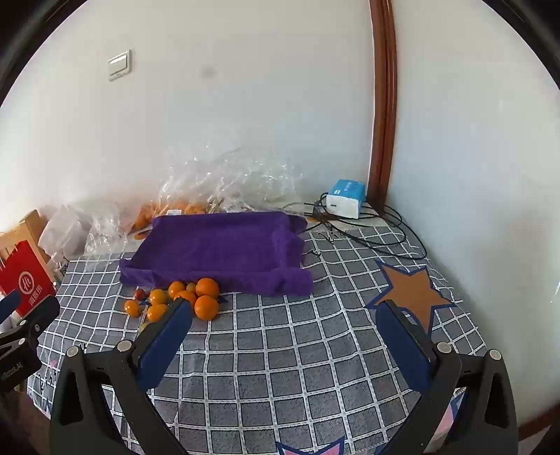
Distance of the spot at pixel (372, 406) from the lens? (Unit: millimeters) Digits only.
191
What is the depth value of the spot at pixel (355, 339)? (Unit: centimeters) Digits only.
26.7
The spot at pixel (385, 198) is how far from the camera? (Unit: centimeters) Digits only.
67.8
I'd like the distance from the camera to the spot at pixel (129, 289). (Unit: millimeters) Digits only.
355
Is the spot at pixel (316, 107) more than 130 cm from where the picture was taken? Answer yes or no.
no
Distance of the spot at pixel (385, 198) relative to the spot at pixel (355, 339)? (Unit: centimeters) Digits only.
55.4
